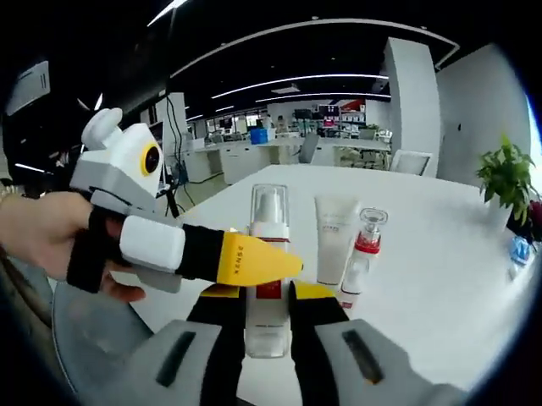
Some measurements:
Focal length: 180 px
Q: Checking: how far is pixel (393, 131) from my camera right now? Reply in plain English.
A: The estimated depth of pixel (393, 131) from the camera is 218 centimetres.
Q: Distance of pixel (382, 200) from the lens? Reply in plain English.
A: The estimated depth of pixel (382, 200) from the camera is 58 centimetres.
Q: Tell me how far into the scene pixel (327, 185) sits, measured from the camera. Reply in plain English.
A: The distance from the camera to pixel (327, 185) is 78 centimetres.
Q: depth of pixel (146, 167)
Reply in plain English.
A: From where the picture was taken, pixel (146, 167) is about 11 centimetres away.
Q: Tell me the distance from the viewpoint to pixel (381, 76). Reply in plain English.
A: Along the camera's viewing axis, pixel (381, 76) is 302 centimetres out.
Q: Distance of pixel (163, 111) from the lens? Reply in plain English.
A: The z-distance from the camera to pixel (163, 111) is 347 centimetres.
